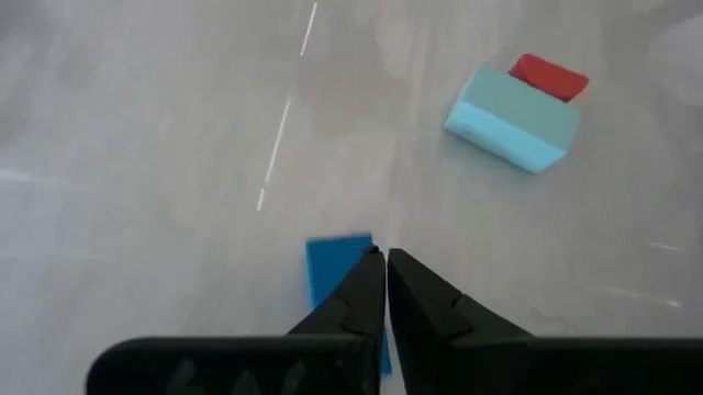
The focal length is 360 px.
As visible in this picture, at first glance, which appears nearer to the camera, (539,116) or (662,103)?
(539,116)

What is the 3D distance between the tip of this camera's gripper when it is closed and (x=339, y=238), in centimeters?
7.8

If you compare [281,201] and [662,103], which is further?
[662,103]

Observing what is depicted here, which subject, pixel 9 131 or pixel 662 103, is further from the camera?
pixel 662 103

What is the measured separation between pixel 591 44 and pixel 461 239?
0.576 feet

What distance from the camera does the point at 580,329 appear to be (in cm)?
19.3

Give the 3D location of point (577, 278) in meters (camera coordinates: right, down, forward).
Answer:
(0.127, 0.044, 0.200)

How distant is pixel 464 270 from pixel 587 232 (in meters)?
0.08

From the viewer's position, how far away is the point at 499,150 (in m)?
0.21

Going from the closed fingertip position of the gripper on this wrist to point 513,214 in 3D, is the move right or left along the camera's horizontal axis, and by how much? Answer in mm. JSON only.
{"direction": "right", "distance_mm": 82}

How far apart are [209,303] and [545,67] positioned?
0.22 m

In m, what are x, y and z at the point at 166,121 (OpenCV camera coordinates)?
(-0.106, -0.045, 0.199)

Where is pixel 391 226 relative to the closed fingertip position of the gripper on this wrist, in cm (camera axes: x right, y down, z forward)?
(1.0, -0.5, 8.7)

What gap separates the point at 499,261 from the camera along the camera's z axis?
19.8 centimetres

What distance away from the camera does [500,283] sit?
19.5 centimetres

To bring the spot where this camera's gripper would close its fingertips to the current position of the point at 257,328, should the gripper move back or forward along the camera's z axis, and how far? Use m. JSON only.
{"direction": "forward", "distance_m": 0.066}

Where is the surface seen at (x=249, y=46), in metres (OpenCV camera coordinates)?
(-0.064, -0.095, 0.217)

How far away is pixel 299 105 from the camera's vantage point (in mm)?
210

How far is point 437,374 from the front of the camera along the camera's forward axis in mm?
62

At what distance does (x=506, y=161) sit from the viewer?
8.44 inches

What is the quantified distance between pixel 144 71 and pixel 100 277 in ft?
0.38

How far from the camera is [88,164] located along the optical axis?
0.19 m

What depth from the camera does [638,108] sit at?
9.30 inches

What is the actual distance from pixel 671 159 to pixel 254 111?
0.27m

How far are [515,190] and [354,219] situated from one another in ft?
0.32
